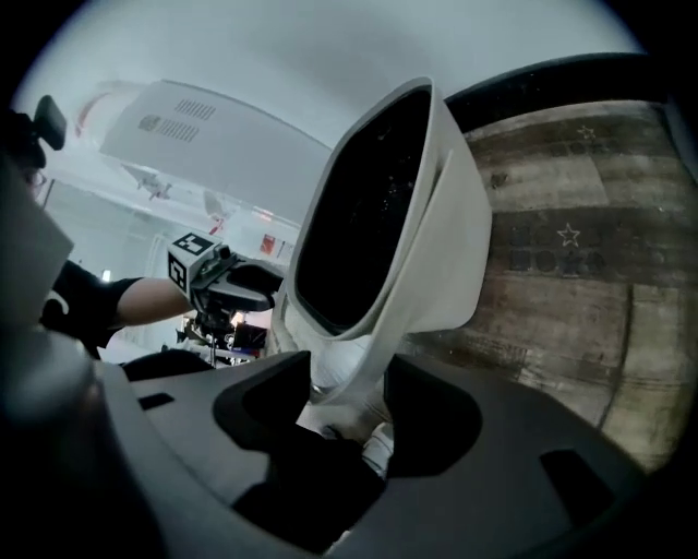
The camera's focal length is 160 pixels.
farther object (the spot at (297, 289) | the spot at (368, 402)): the spot at (368, 402)
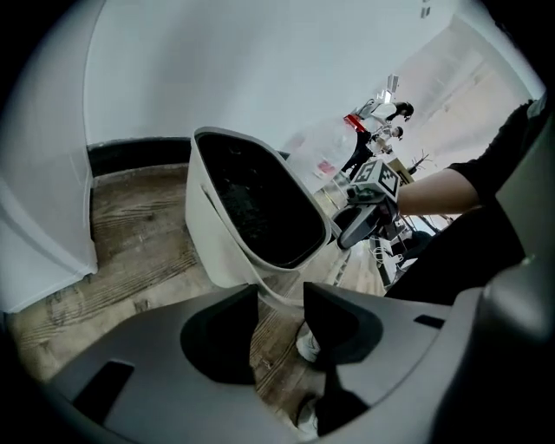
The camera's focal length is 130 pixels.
farther object (the container at (251, 209) | the spot at (298, 326)): the spot at (298, 326)
